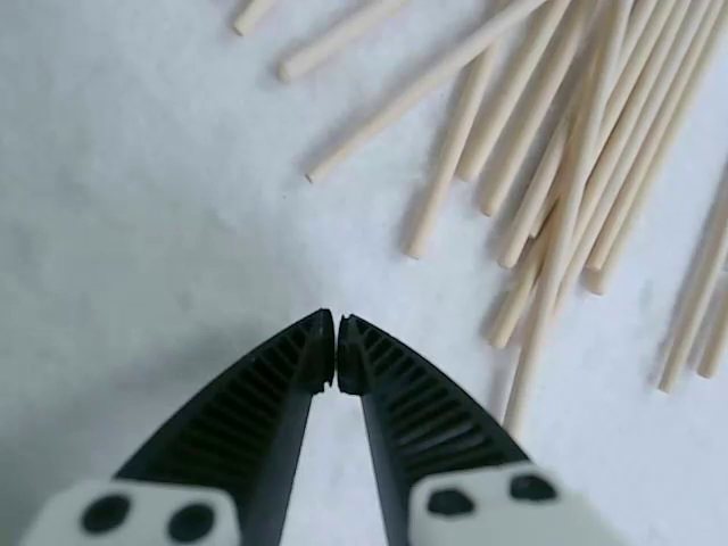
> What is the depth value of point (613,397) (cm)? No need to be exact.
18 cm
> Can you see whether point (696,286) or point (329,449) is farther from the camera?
point (696,286)
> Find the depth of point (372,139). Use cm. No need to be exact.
15 cm
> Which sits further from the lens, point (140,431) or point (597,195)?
point (597,195)
